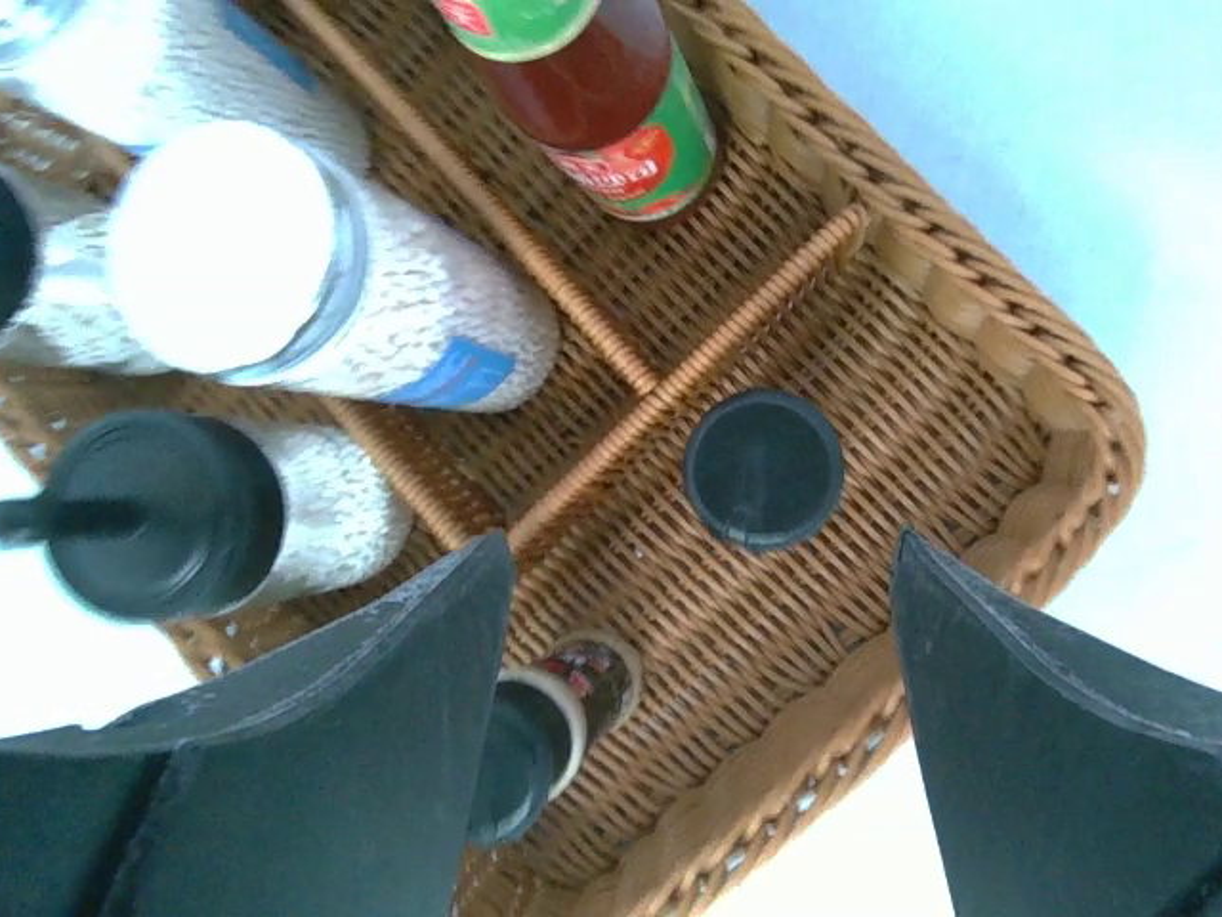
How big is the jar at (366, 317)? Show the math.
True span: about 14.5 cm
Edge pixels: (119, 198), (530, 396)
Span in the image = sqrt((530 - 119)^2 + (396 - 198)^2) = 456 px
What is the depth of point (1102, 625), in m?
0.302
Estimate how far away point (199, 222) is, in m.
0.183
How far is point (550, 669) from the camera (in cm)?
25.7
